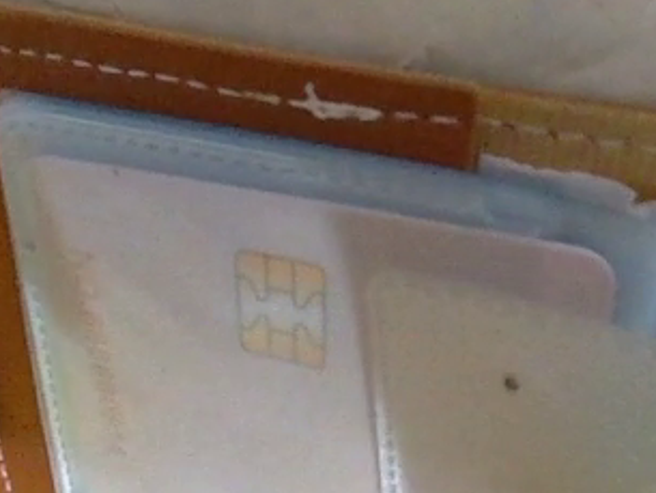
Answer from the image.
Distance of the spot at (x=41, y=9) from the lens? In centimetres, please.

That's 7.9 cm.

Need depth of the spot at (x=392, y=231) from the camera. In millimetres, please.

About 70 mm from the camera.

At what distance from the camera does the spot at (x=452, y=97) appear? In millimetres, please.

66 mm or so.

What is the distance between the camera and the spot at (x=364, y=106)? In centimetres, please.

It's 6.8 cm away.

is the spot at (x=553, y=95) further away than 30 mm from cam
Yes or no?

yes

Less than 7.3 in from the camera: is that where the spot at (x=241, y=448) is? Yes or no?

yes

